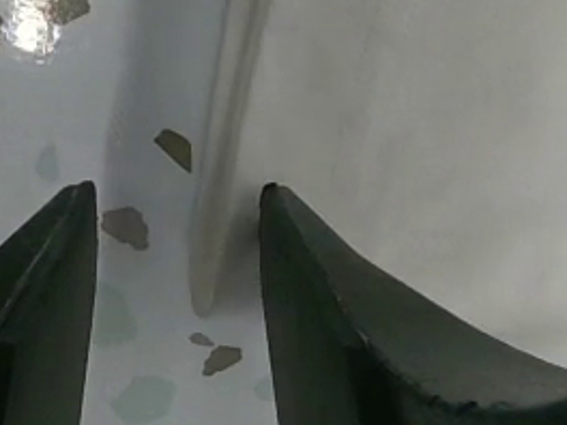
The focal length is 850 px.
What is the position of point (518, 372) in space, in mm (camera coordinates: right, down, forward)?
(19, 13, 76)

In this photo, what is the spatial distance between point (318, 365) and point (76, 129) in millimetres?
87

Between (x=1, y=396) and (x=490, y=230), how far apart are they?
120 mm

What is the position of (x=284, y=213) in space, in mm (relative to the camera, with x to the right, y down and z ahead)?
(0, 0, 129)

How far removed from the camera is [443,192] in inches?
6.70

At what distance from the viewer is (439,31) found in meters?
0.15

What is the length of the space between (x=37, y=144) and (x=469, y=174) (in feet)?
0.28

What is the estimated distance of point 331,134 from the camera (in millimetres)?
163

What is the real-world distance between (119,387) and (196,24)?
8.6 centimetres

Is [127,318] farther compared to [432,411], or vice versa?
[127,318]

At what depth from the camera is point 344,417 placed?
0.258 feet

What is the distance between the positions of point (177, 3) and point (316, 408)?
83 millimetres

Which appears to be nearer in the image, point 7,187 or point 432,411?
point 432,411

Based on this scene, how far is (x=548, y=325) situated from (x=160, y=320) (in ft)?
0.27

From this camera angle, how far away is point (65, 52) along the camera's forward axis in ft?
0.50

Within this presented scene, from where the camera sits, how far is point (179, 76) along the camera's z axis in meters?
0.16

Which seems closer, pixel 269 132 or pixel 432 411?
pixel 432 411

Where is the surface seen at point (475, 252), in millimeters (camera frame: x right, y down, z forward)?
(38, 7, 177)

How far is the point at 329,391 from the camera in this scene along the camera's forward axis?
3.39 inches

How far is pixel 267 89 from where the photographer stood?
6.22 inches

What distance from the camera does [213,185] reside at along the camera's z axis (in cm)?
16.7
